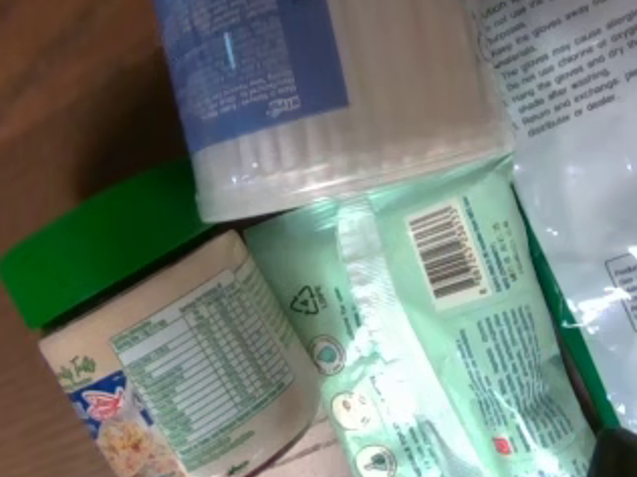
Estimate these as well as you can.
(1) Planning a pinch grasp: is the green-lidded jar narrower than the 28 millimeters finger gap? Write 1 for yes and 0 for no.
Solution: 0
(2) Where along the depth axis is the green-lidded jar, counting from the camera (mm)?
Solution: Approx. 165 millimeters.
